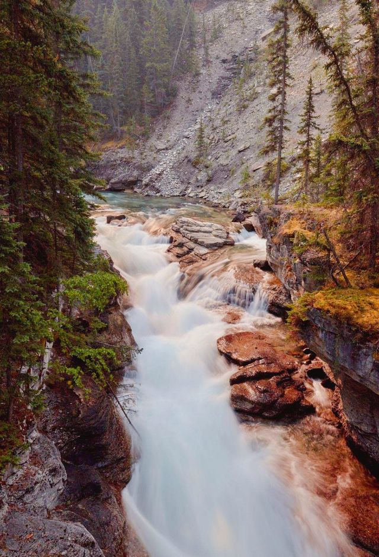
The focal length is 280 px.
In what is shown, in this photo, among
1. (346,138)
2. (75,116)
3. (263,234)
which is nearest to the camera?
(346,138)

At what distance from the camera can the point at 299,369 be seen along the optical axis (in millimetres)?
9180

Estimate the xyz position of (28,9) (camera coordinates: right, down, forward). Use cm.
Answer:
(-285, -475, 502)

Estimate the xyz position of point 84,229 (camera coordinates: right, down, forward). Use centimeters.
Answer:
(-251, -117, 677)

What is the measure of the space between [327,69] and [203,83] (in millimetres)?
66402

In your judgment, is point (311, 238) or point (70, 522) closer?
point (70, 522)

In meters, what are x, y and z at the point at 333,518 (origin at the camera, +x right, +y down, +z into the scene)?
(3.01, 5.04, 5.95)

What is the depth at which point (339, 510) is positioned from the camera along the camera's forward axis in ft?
19.9

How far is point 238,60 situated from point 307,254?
69.6 meters

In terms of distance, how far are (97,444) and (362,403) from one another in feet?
19.7

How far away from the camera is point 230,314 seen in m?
12.6

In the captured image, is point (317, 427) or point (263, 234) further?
point (263, 234)

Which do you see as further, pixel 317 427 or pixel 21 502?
pixel 317 427

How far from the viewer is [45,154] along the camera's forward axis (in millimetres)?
5391

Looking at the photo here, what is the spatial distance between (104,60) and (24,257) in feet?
225

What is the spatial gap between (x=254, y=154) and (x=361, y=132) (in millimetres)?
35065

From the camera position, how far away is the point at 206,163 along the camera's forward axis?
43562 mm

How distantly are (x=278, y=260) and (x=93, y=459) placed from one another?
968 cm

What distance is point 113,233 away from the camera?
70.1 ft

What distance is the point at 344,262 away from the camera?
23.8 ft

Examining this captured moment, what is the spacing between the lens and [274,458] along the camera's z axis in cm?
715

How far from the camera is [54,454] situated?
4734 mm

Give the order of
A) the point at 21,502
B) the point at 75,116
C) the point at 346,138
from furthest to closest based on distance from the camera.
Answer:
the point at 75,116 > the point at 346,138 > the point at 21,502
